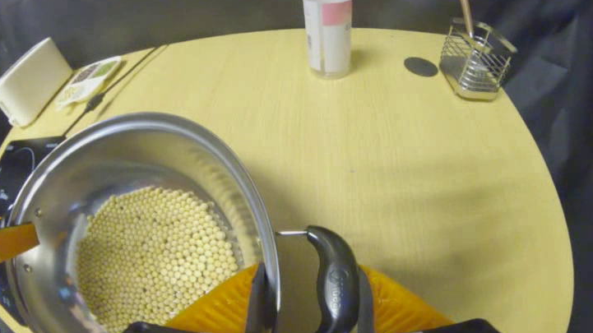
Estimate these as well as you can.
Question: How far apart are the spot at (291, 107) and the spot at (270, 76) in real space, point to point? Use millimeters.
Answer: 85 millimeters

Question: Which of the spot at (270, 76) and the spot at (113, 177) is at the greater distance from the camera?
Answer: the spot at (270, 76)

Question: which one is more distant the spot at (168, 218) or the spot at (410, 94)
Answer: the spot at (410, 94)

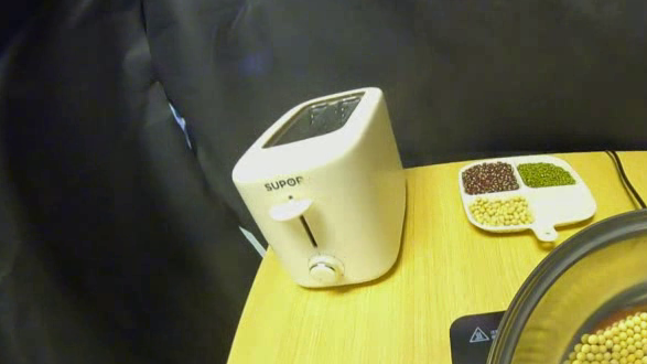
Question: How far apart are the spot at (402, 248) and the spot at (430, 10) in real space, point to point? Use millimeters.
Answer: 333 millimeters

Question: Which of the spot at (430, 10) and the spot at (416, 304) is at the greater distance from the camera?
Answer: the spot at (430, 10)

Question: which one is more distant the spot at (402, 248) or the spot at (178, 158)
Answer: the spot at (178, 158)

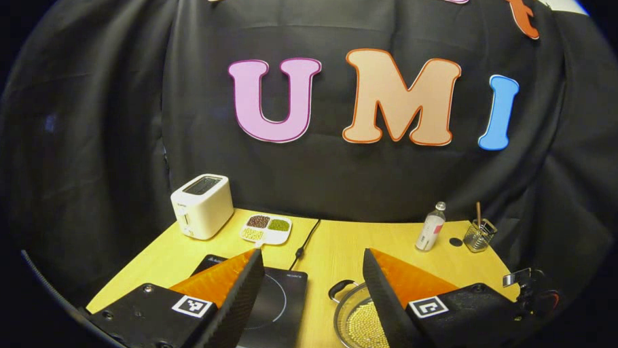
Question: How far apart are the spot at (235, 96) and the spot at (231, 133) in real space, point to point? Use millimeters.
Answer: 142 millimeters

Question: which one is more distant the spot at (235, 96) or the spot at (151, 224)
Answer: the spot at (151, 224)

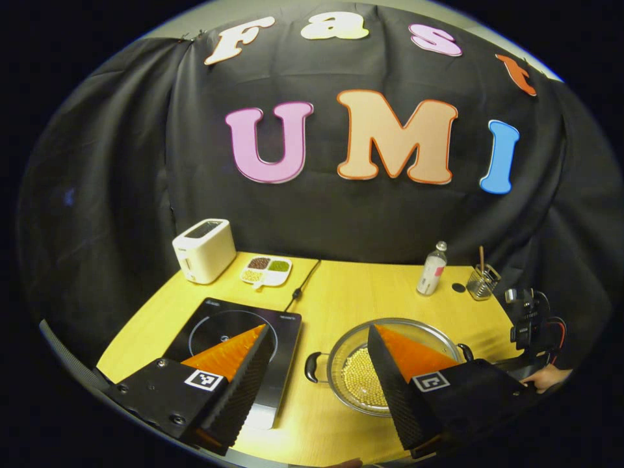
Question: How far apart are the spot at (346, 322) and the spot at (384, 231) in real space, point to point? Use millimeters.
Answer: 332 millimeters

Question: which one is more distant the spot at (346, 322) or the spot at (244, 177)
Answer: the spot at (244, 177)

